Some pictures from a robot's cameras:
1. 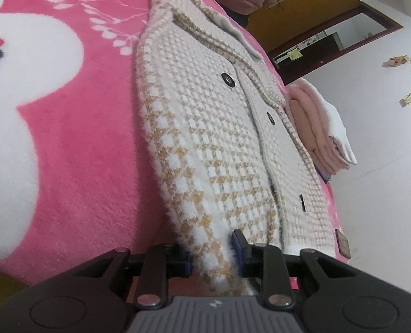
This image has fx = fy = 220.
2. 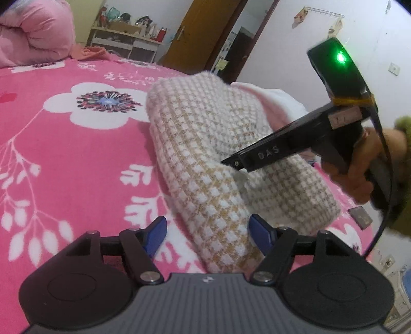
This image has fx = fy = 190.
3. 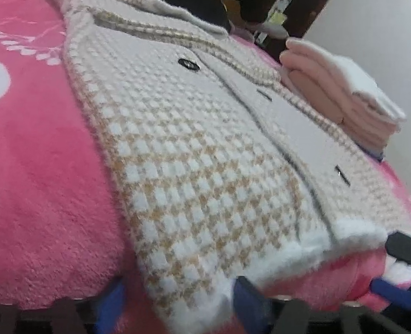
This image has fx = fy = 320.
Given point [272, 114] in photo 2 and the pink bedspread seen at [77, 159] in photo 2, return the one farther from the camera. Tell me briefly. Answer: My answer is point [272, 114] in photo 2.
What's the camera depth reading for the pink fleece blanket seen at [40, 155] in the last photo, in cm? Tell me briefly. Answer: Depth: 14.6 cm.
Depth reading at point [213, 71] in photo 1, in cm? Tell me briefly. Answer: The camera is 29.3 cm from point [213, 71] in photo 1.
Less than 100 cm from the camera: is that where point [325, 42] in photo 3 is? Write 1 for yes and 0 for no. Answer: 0
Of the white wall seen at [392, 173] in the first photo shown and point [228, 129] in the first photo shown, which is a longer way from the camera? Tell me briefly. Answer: I'd go with the white wall seen at [392, 173] in the first photo shown.
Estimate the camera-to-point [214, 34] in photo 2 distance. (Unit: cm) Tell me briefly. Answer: Maybe 205.8 cm.
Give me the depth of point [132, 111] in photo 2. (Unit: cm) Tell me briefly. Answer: That's 33.9 cm.
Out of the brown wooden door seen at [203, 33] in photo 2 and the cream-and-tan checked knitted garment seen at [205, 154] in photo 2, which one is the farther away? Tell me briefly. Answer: The brown wooden door is further away.
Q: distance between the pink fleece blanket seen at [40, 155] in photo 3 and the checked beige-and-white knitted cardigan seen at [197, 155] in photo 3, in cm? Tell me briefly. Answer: It's about 9.3 cm.
